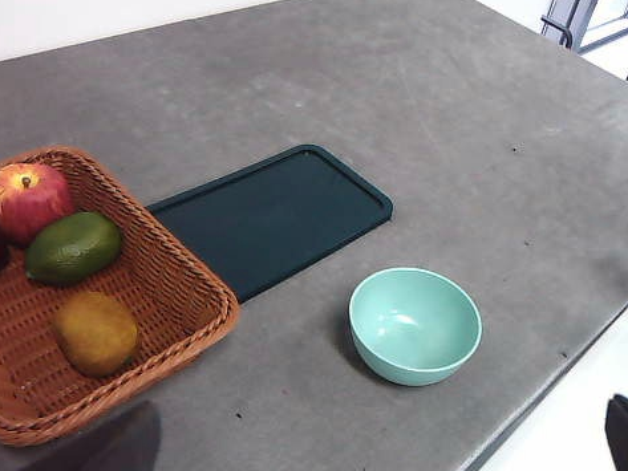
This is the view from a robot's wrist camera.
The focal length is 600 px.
Q: Tell me the width of the green fruit at (78, 243) in the real world. [centimeters] Number only.
A: 5.5
Q: Which of these two is further from the camera: the wicker basket at (25, 394), the mint-green bowl at (416, 321)?
A: mint-green bowl
Q: Is the mint-green bowl at (416, 321)'s width bigger than 20 cm?
A: No.
Q: If you measured straight from the mint-green bowl at (416, 321) to the green fruit at (78, 243) with a ruler, what would you get? [centimeters] Number only.
A: 31.4
